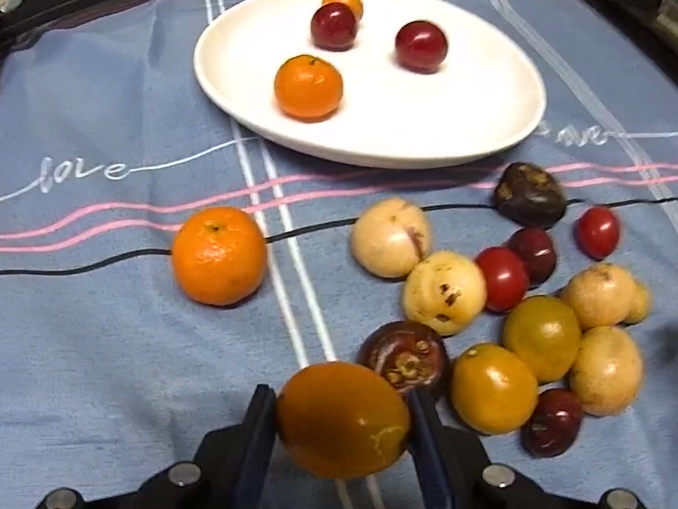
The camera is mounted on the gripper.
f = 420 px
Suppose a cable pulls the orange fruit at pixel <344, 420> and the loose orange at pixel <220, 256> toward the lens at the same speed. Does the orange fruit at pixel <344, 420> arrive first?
yes
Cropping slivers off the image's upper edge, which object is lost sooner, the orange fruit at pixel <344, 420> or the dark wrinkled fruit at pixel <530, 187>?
the dark wrinkled fruit
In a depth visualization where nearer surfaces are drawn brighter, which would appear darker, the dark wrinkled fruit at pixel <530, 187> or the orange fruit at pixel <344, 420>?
the dark wrinkled fruit
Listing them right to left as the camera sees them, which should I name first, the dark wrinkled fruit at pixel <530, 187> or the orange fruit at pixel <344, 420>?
the dark wrinkled fruit
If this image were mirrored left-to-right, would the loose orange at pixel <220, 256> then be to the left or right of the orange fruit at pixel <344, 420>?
right
